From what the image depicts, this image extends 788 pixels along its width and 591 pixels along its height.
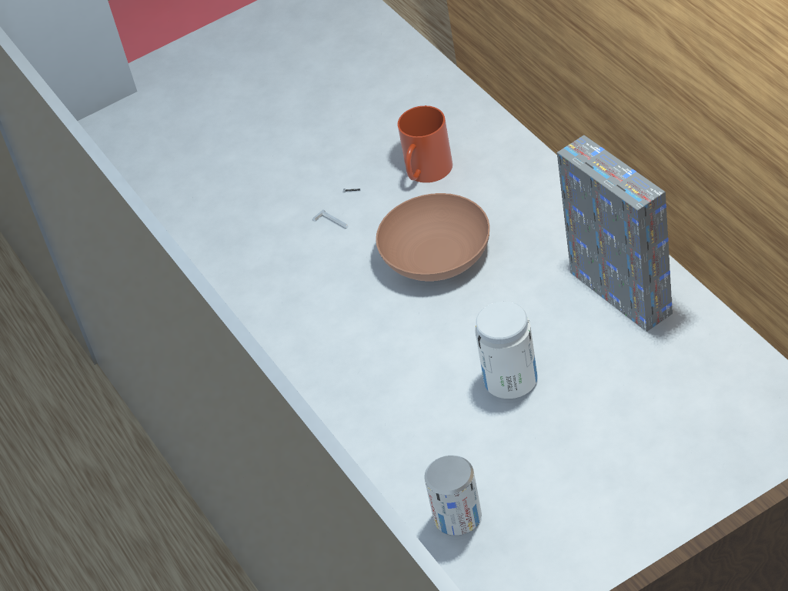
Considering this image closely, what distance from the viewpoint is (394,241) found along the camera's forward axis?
320.7 centimetres

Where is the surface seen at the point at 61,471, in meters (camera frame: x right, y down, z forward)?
(-0.692, 0.365, 3.814)

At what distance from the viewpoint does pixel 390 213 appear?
3.206 m

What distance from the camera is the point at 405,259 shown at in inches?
125.67

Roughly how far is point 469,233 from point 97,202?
0.653 meters

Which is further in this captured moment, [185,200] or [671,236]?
[671,236]

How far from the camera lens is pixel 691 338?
2.977 meters

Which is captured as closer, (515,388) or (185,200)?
(515,388)

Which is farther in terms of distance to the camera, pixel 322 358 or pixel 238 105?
pixel 238 105

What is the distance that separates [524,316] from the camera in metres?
2.866

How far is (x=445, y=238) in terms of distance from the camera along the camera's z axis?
3217 millimetres

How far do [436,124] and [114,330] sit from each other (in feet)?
2.466

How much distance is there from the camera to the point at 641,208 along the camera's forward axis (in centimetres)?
280.7

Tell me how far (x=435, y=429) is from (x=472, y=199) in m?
0.527

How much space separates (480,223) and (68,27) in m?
0.899

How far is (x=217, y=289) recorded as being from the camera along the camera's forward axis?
3.219m

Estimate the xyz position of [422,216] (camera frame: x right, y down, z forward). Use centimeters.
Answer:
(5.1, -13.9, 323.4)
